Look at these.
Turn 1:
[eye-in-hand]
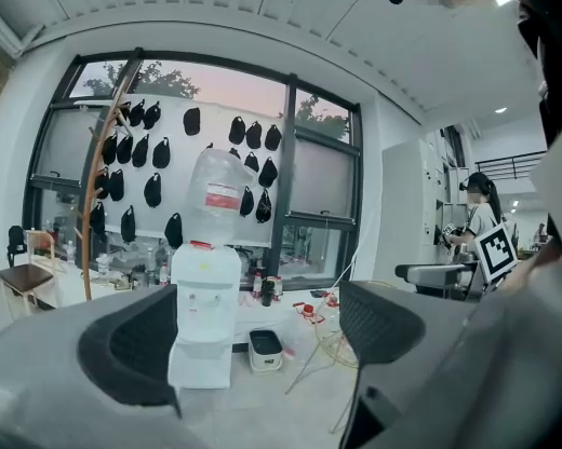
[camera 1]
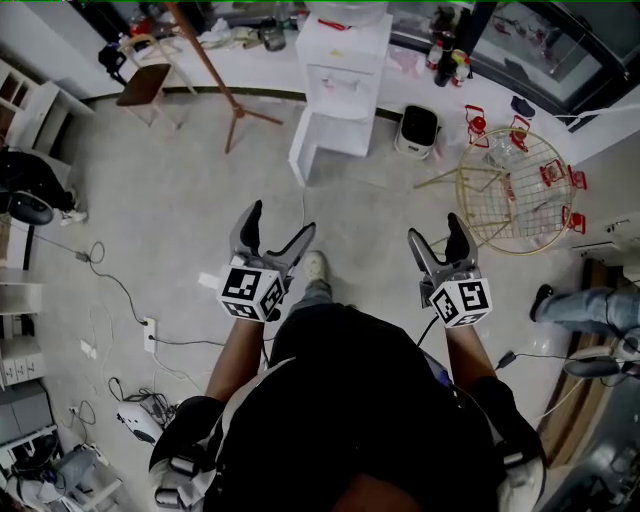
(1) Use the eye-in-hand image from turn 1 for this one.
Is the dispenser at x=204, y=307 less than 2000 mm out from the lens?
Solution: yes
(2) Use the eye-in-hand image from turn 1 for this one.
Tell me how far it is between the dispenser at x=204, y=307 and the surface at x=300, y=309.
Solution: 641 mm
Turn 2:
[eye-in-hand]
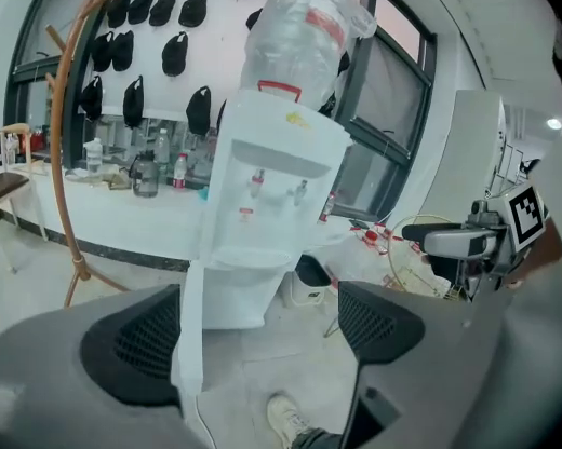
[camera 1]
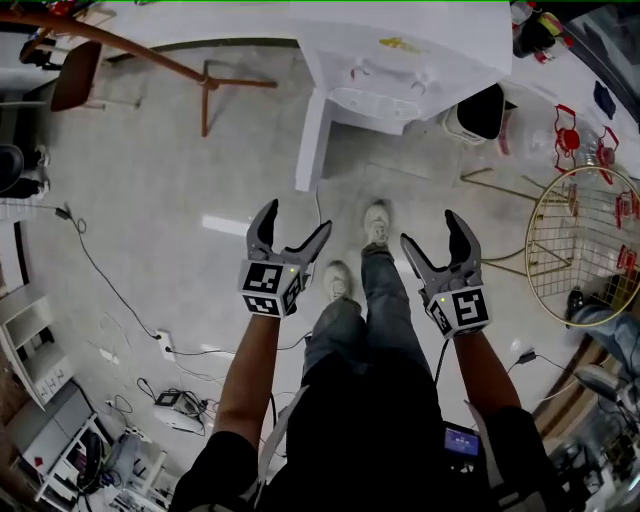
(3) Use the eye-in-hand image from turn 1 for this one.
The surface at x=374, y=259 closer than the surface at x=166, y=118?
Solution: no
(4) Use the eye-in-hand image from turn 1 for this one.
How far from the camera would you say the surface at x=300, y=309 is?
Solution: 1054 mm
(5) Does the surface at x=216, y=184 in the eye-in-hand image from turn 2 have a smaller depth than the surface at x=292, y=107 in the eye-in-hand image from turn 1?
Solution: yes
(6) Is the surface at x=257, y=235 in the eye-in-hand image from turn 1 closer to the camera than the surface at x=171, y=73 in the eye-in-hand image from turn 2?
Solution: no
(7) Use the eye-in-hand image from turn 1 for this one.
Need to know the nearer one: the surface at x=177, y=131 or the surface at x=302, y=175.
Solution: the surface at x=177, y=131
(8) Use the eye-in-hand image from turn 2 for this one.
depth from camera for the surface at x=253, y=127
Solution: 276 mm
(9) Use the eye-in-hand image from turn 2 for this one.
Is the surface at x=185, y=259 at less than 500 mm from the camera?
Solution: no
